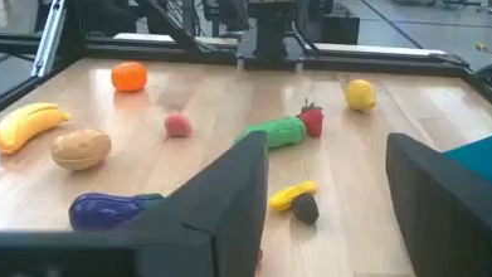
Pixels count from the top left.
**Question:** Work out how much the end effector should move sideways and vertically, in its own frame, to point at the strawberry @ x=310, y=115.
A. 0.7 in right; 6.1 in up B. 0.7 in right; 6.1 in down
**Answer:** B

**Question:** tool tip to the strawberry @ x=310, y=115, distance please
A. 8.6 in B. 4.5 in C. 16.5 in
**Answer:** C

